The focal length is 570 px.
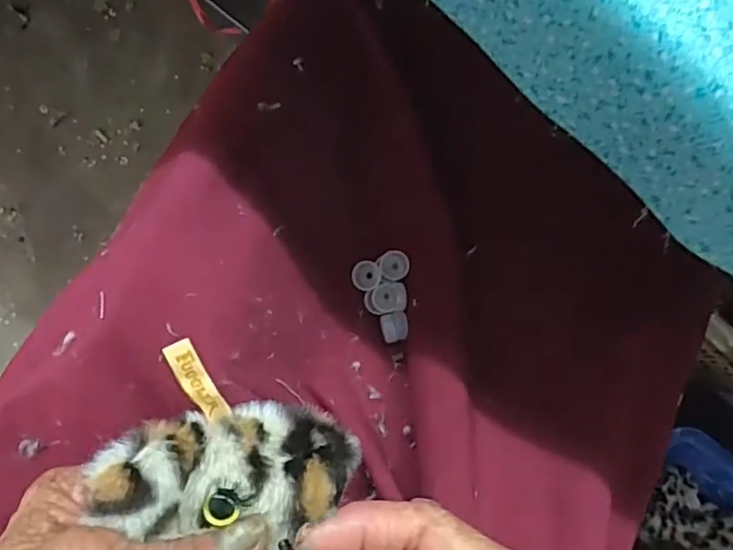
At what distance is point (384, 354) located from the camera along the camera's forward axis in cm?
32.9

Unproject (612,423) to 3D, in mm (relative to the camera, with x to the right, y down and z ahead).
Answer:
(135, 81, 311)

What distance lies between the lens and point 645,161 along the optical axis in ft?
0.520

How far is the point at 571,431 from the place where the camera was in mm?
313

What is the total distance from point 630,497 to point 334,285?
0.654 feet

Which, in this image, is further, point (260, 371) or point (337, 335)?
point (337, 335)

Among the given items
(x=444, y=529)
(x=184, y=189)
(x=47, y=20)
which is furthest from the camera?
(x=47, y=20)

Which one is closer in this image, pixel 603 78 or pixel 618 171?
pixel 603 78

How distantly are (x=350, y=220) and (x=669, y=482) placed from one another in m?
0.827

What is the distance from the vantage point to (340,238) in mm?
319

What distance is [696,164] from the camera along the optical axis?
0.149 m

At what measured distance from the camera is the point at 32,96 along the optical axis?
2.777 feet

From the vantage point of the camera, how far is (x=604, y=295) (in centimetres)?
32.0

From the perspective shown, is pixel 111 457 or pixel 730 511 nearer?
pixel 111 457

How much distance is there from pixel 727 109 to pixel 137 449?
0.645ft

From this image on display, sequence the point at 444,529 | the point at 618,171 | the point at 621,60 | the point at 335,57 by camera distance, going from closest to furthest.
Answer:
the point at 621,60
the point at 618,171
the point at 444,529
the point at 335,57

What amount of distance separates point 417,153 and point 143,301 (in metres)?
0.161

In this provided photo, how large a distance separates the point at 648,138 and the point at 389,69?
0.604 feet

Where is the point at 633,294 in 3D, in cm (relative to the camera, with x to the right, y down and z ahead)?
(14.9, 1.1, 31.6)

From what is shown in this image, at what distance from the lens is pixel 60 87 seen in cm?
84.6

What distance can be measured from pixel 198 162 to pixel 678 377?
290mm

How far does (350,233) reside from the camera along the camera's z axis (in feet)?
1.049

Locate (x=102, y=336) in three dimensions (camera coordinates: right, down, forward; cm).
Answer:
(-11.6, 2.7, 24.9)
